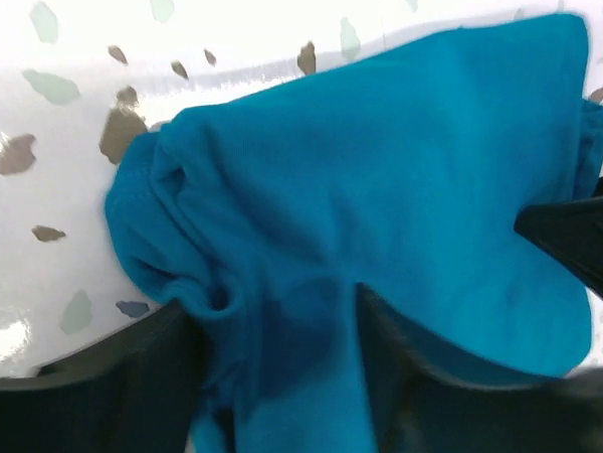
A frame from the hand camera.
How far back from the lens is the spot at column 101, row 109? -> The depth is 126 mm.
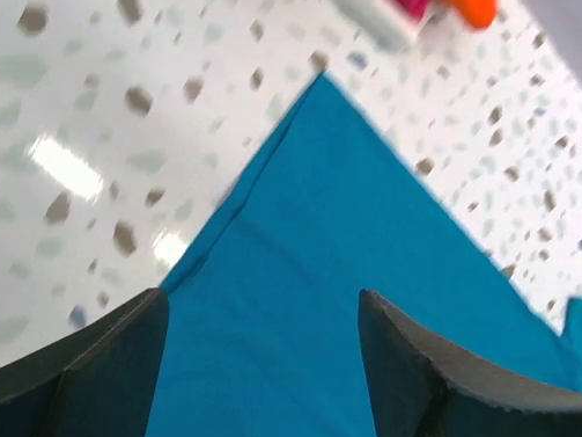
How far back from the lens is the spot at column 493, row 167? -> The depth is 440 mm.
